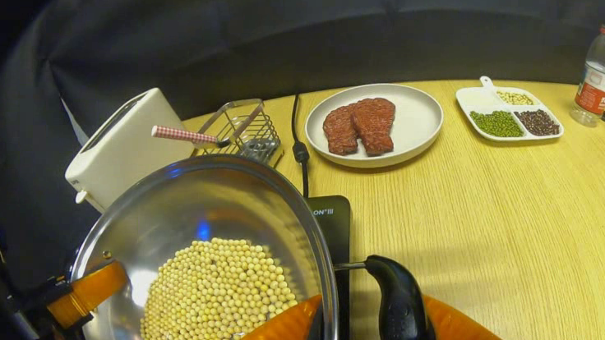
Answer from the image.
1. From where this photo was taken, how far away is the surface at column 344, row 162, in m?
0.336
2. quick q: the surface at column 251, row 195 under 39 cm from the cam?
Yes
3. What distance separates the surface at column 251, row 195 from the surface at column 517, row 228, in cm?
26.7
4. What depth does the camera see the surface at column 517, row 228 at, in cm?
20.3
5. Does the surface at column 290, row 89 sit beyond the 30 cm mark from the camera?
Yes
